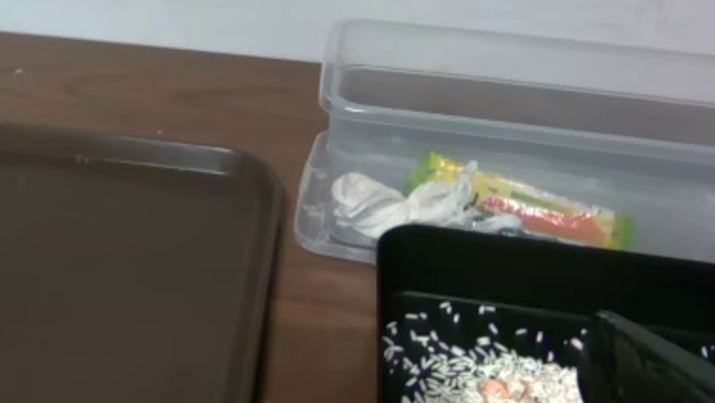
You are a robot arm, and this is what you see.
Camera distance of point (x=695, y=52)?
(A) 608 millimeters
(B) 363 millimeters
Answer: (A) 608 millimeters
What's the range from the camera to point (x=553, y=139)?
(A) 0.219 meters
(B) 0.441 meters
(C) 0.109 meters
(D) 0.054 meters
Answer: (B) 0.441 meters
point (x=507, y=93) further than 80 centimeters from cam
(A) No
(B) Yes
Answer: (A) No
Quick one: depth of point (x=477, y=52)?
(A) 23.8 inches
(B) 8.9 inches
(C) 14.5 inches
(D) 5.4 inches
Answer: (A) 23.8 inches
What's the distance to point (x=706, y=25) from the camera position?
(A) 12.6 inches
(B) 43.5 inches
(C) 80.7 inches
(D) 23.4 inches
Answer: (D) 23.4 inches
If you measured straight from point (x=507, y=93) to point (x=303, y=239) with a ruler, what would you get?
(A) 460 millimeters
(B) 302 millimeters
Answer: (B) 302 millimeters
